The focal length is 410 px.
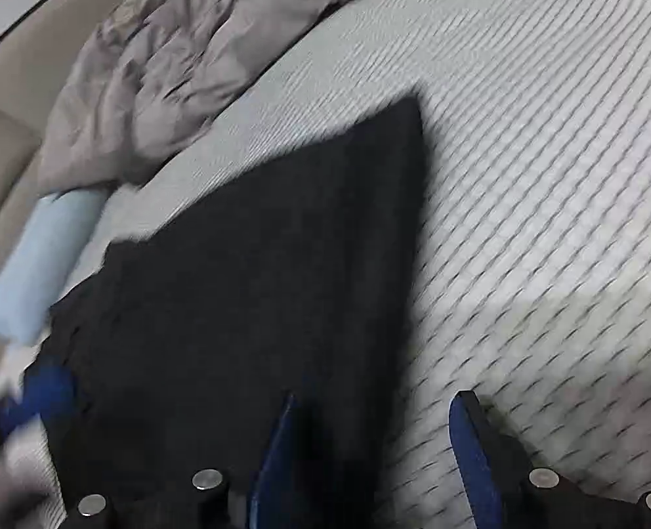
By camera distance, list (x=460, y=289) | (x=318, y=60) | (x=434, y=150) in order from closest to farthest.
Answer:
1. (x=460, y=289)
2. (x=434, y=150)
3. (x=318, y=60)

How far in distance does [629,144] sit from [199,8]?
0.780m

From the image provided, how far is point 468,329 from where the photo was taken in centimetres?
13.6

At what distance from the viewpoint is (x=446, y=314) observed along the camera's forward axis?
14.5 centimetres

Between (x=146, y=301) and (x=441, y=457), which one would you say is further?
(x=146, y=301)

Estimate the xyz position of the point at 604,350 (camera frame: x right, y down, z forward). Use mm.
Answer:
(86, 25, 100)

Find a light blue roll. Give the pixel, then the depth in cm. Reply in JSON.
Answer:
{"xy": [41, 256], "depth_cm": 73.5}

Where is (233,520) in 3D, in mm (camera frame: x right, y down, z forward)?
(-20, 51, 67)

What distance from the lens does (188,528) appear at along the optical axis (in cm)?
6.0

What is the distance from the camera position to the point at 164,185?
1.745 ft

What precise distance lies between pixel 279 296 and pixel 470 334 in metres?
0.084

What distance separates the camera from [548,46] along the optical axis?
0.189 metres

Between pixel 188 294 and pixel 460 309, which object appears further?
pixel 188 294

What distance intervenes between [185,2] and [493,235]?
80.3cm

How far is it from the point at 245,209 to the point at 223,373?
9.7cm

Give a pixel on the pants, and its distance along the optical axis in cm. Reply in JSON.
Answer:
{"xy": [276, 270], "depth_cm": 18.5}

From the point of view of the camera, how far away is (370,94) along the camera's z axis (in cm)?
28.1

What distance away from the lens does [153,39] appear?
2.199ft

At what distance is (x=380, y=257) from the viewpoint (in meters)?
0.158
